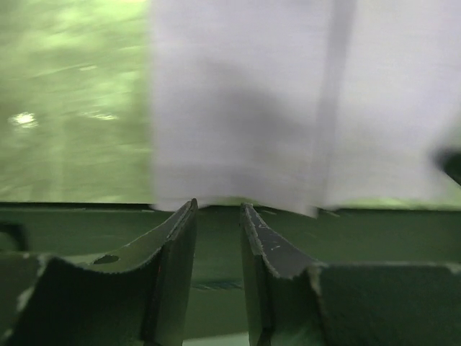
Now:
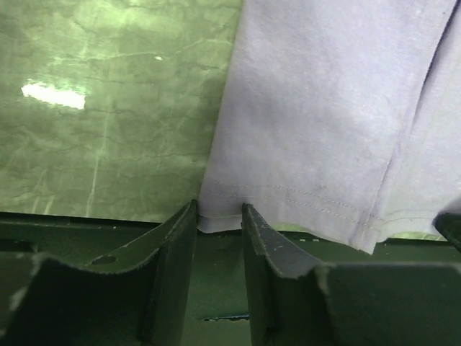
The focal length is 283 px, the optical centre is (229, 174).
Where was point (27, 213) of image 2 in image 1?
[12, 201]
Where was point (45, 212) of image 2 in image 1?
[26, 199]
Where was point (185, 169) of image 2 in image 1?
[131, 156]
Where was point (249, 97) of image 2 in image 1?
[172, 89]
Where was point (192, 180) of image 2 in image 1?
[139, 164]
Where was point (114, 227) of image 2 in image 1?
[83, 208]
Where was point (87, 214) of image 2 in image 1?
[59, 199]
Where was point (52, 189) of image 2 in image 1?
[27, 180]
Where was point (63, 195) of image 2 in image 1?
[36, 185]
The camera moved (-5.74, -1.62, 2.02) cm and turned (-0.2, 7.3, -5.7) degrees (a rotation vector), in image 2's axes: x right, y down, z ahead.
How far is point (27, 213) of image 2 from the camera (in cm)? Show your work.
Same point in image 1: (12, 201)
Lens distortion: small
Corrected for the turn = (12, 201) rotated by (0.2, -7.3, 5.7) degrees = (-54, 177)
Shift in x = -54 − 27 = -81 px
Pixels from centre = -54 − 229 = -283 px
Depth = (focal length × move right − pixels from centre × move ahead) / shift = (283 × (-5.74) − (-283) × 2.02) / (-81) = (-1624.42 − (-571.66)) / (-81) = -1052.76 / (-81) = 13.0 cm
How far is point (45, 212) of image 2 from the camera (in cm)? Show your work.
Same point in image 1: (26, 199)
Lens distortion: small
Corrected for the turn = (26, 199) rotated by (0.2, -7.3, 5.7) degrees = (-36, 176)
Shift in x = -36 − 45 = -81 px
Pixels from centre = -36 − 229 = -265 px
Depth = (focal length × move right − pixels from centre × move ahead) / shift = (283 × (-5.74) − (-265) × 2.02) / (-81) = (-1624.42 − (-535.3)) / (-81) = -1089.12 / (-81) = 13.4 cm
